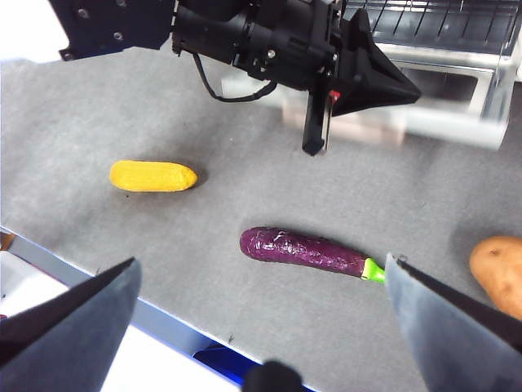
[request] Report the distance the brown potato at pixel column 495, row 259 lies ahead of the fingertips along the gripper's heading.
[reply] ~16.7cm.
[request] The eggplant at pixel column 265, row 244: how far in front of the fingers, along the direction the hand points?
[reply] ~24.3cm.
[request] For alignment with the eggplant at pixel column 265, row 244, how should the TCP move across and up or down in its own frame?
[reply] 0.2cm left / 12.6cm down.
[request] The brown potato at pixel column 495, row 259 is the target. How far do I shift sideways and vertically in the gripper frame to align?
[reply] 20.1cm right / 9.8cm down.
